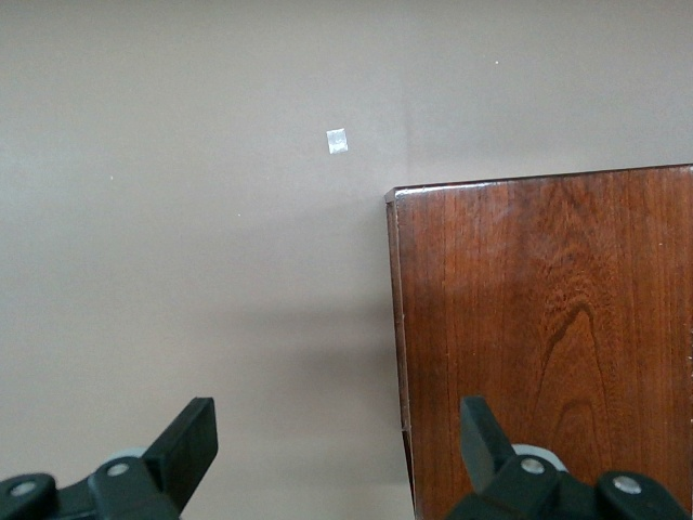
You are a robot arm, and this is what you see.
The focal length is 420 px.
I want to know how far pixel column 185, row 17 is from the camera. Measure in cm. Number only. 54.2
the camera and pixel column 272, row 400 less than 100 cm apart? Yep
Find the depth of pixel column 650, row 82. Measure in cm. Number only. 53.3
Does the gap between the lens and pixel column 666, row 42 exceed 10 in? Yep
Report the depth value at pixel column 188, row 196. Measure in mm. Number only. 571
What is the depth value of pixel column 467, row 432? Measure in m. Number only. 0.141
